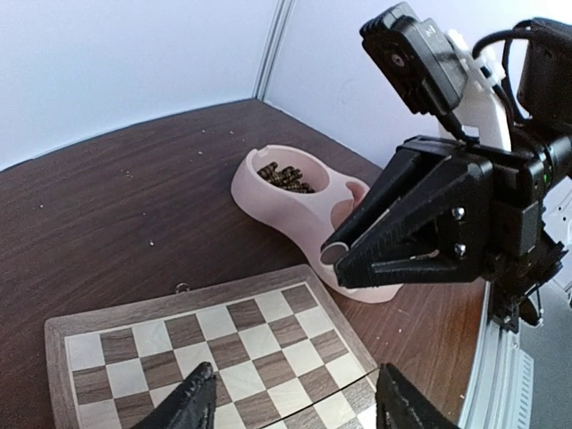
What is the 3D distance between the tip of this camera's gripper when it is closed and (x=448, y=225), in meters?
0.10

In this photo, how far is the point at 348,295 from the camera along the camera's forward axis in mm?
355

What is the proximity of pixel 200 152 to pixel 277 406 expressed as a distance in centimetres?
42.4

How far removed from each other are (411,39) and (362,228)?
0.311 feet

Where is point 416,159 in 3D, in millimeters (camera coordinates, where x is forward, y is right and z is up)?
(155, 68, 36)

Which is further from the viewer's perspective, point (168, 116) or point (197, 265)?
point (168, 116)

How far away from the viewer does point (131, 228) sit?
337 mm

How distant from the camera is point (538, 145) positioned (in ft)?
0.46

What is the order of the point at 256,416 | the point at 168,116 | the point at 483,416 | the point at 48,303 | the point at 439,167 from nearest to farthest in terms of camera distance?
the point at 439,167, the point at 256,416, the point at 48,303, the point at 483,416, the point at 168,116

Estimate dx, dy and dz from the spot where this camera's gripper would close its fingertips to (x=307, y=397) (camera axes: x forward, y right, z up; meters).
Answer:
(0.135, 0.011, -0.095)

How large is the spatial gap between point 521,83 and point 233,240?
1.115 ft

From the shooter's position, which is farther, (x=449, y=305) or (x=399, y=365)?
(x=449, y=305)

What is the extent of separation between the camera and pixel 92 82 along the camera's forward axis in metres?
0.41

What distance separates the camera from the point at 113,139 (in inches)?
18.15

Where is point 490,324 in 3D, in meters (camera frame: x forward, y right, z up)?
(0.384, 0.308, -0.158)

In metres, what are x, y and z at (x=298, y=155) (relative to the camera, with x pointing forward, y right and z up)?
(0.491, 0.009, 0.114)

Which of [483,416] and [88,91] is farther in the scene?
[88,91]

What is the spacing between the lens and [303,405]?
221mm

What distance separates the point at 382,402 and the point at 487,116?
138 millimetres

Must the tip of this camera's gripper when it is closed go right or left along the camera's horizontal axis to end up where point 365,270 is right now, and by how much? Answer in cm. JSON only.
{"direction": "right", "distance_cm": 3.2}

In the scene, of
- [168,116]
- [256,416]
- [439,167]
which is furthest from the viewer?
[168,116]

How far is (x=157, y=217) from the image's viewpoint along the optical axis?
1.192 ft

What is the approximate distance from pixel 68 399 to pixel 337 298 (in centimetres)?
30.1

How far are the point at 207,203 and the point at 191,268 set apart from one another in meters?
0.12

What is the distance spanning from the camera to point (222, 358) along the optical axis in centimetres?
23.4

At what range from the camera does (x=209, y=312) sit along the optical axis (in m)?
0.26

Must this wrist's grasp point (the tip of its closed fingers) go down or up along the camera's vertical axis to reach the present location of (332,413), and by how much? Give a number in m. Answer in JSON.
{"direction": "down", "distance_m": 0.109}
